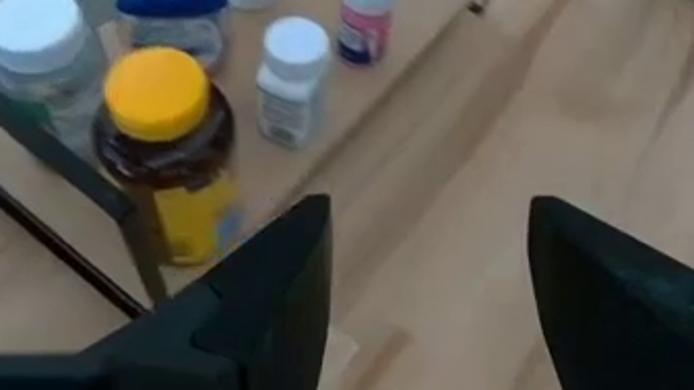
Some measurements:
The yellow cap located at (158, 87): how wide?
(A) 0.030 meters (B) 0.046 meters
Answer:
(B) 0.046 meters
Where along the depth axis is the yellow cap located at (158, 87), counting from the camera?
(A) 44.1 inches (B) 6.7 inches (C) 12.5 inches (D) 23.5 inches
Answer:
(C) 12.5 inches
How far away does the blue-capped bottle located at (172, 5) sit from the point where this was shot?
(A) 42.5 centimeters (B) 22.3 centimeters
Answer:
(A) 42.5 centimeters
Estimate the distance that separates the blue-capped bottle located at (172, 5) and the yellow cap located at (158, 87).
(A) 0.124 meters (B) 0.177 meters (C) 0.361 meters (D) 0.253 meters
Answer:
(A) 0.124 meters
